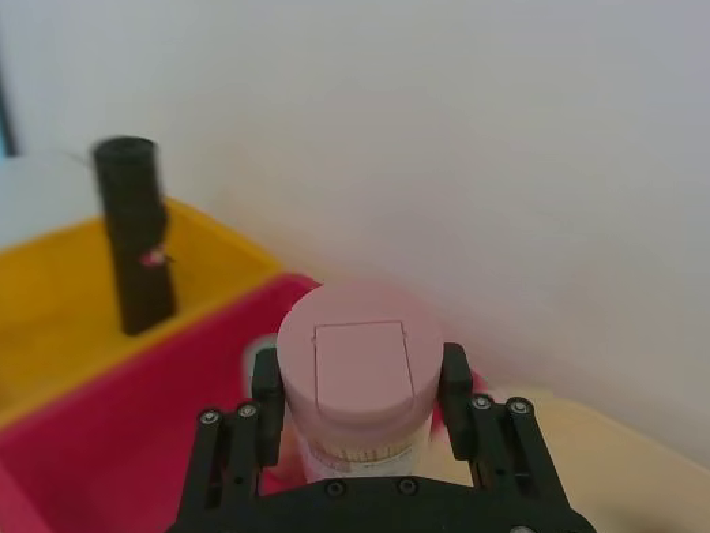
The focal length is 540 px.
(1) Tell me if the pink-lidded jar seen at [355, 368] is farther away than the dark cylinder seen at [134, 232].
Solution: No
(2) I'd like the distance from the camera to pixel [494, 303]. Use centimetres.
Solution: 40 cm from the camera.
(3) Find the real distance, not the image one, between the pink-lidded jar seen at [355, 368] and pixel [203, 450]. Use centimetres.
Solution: 5 cm or so.
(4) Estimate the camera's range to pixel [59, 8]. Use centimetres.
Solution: Looks like 61 cm.
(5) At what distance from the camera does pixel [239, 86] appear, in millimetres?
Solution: I'd say 472 mm.
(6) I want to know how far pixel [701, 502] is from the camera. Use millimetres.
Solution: The depth is 307 mm.
